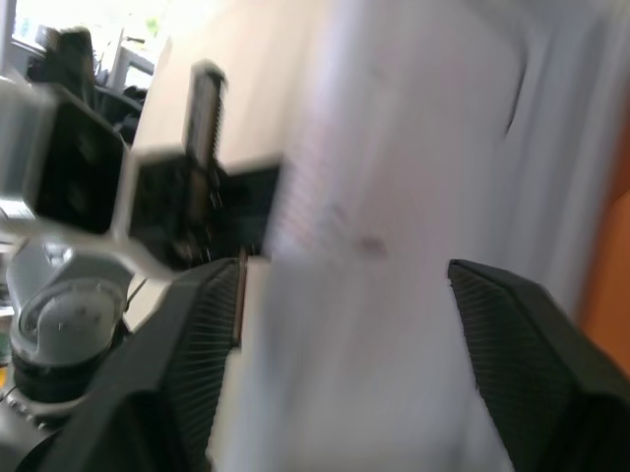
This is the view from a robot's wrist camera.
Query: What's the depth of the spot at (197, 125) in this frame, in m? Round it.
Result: Approximately 0.15 m.
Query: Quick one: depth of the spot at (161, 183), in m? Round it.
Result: I'd estimate 0.15 m.
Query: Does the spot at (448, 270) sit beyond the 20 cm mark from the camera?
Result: No
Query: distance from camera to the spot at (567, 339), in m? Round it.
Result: Its depth is about 0.06 m.
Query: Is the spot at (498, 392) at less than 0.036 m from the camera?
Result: No
